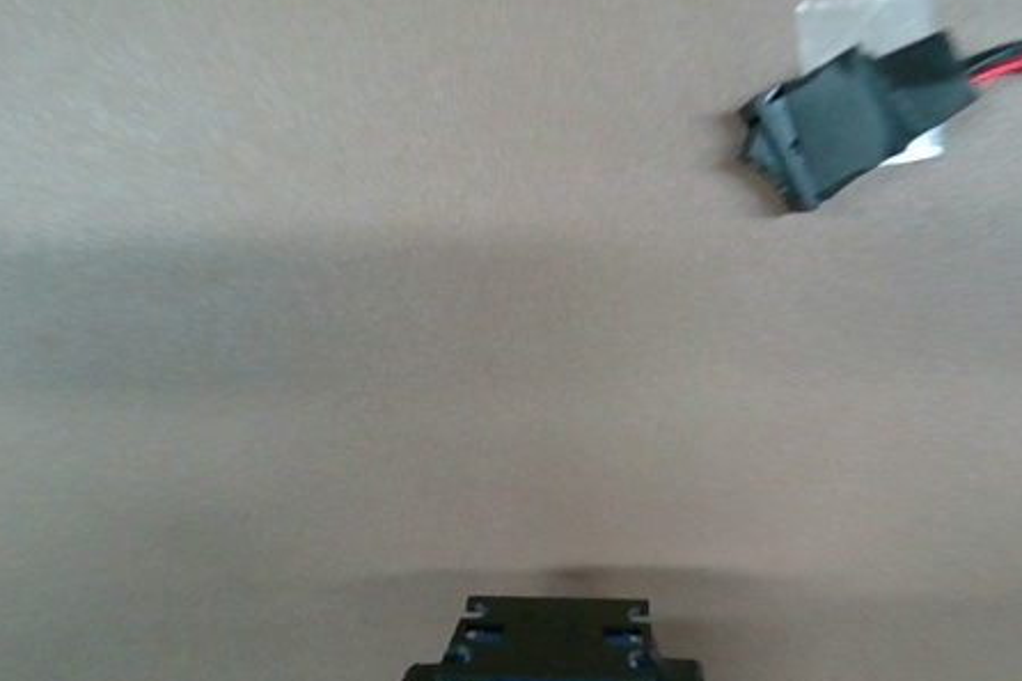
Can u tell how long the black connector is
Measure in metres. 0.038
What's the black connector's width? Measure in metres. 0.019
